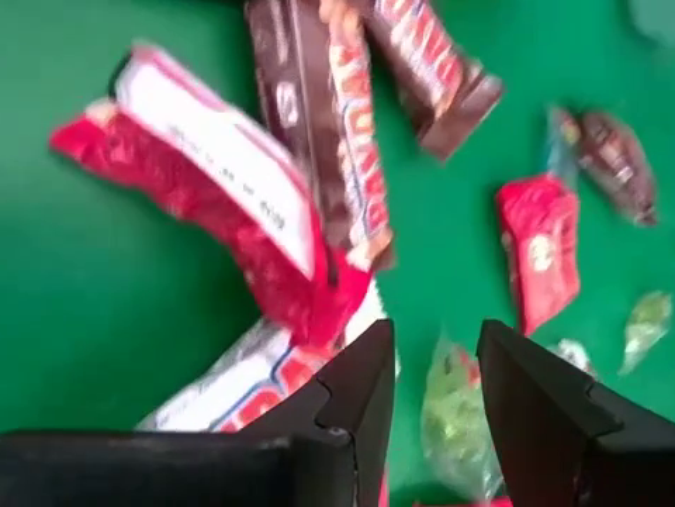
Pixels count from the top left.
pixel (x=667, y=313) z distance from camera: 29.9cm
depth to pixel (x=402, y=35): 14.7cm
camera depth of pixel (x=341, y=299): 12.3cm
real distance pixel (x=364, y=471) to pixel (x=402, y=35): 13.2cm
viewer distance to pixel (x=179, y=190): 11.5cm
